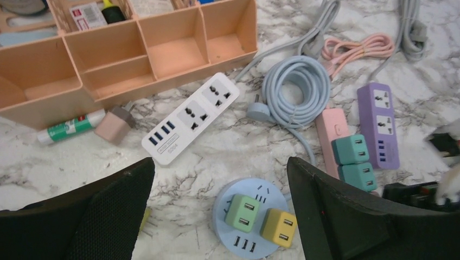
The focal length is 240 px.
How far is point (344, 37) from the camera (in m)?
0.475
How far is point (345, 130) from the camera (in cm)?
39.3
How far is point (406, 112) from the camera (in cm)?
47.6
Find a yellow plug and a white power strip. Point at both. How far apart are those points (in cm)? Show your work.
Yellow plug: at (280, 221), depth ≈ 28.5 cm
White power strip: at (168, 139), depth ≈ 31.3 cm
Gap in the image plane ≈ 17.5 cm
Depth gap = 31.3 - 28.5 = 2.8 cm
Straight-line distance = √(gap in the image plane² + depth gap²) = √(17.5² + 2.8²) = 17.7 cm
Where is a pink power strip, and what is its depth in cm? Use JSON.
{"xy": [331, 120], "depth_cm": 39.0}
